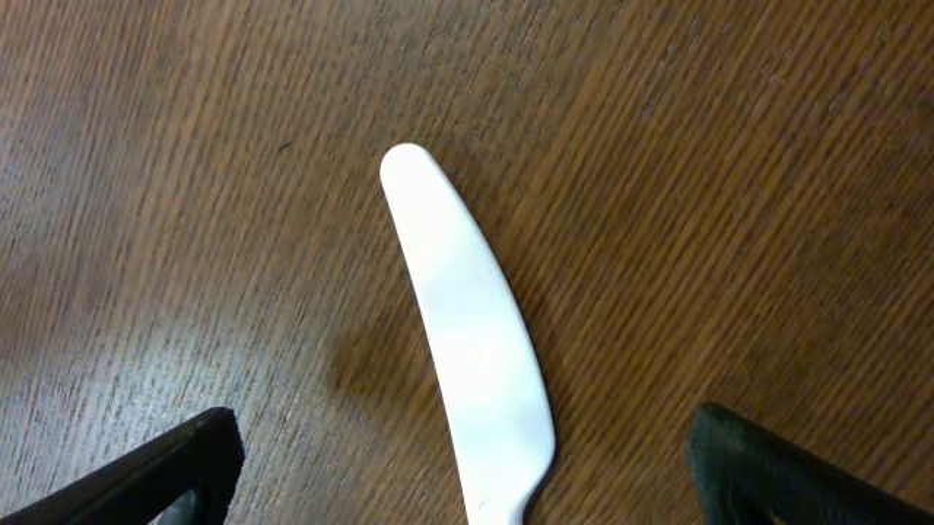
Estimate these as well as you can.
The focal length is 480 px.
<question>Project the fingertip-to-white plastic knife at <491, 384> vector onto the approach axis: how long is it? I need it in cm.</question>
<answer>1.0 cm</answer>
<question>Exercise: find the lateral displacement from the fingertips to the white plastic knife at <491, 384>. I need it in cm.</question>
<answer>Right by 0.6 cm</answer>
